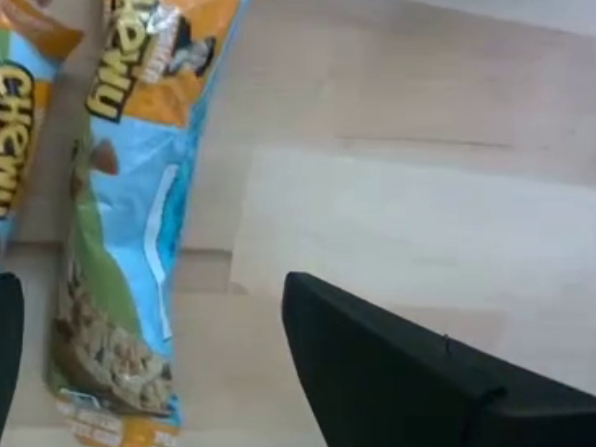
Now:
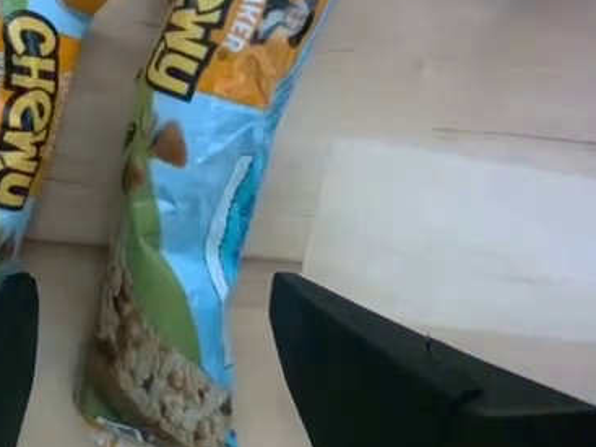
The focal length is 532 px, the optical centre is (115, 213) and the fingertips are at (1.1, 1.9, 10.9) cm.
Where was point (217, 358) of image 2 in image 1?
[156, 332]
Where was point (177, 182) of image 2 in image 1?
[113, 188]
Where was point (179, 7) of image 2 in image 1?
[108, 49]
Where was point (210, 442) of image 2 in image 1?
[154, 403]
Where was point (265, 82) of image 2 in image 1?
[179, 105]
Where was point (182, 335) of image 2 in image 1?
[124, 312]
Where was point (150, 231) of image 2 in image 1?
[93, 228]
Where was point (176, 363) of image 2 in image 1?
[120, 336]
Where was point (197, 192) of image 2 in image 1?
[131, 195]
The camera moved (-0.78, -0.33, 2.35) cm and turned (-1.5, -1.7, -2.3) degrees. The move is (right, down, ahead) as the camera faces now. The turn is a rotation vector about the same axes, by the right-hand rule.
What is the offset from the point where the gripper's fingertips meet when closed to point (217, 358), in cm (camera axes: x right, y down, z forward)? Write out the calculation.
Same point in image 1: (156, 332)
Lens distortion: small
Corrected for the turn = (156, 332) rotated by (1.5, 1.7, 2.3) degrees = (167, 320)
Shift in x = 167 − 217 = -50 px
Pixels from centre = 167 − 115 = 52 px
Depth = (focal length × move right − pixels from centre × move ahead) ÷ shift = (532 × (-0.78) − 52 × 2.35) ÷ (-50) = (-414.96 − 122.2) ÷ (-50) = -537.16 ÷ (-50) = 10.7 cm
Right of the camera = (x − centre x) × depth ÷ focal length = (217 − 115) × 10.7 ÷ 532 = 2.1 cm
Down from the camera = (y − centre y) × depth ÷ focal length = (358 − 213) × 10.7 ÷ 532 = 2.9 cm
Offset = (right, down, depth) − fingertips = (2.1, 2.9, 10.7) − (1.1, 1.9, 10.9) = (1.0, 1.0, -0.2) cm
Between the fingers? yes
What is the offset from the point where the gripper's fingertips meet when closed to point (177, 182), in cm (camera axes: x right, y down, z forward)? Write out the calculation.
Same point in image 1: (113, 188)
Lens distortion: small
Corrected for the turn = (113, 188) rotated by (1.5, 1.7, 2.3) degrees = (130, 174)
Shift in x = 130 − 177 = -47 px
Pixels from centre = 130 − 115 = 15 px
Depth = (focal length × move right − pixels from centre × move ahead) ÷ shift = (532 × (-0.78) − 15 × 2.35) ÷ (-47) = (-414.96 − 35.25) ÷ (-47) = -450.21 ÷ (-47) = 9.6 cm
Right of the camera = (x − centre x) × depth ÷ focal length = (177 − 115) × 9.6 ÷ 532 = 1.1 cm
Down from the camera = (y − centre y) × depth ÷ focal length = (182 − 213) × 9.6 ÷ 532 = -0.6 cm
Offset = (right, down, depth) − fingertips = (1.1, -0.6, 9.6) − (1.1, 1.9, 10.9) = (0.0, -2.5, -1.3) cm
Between the fingers? no
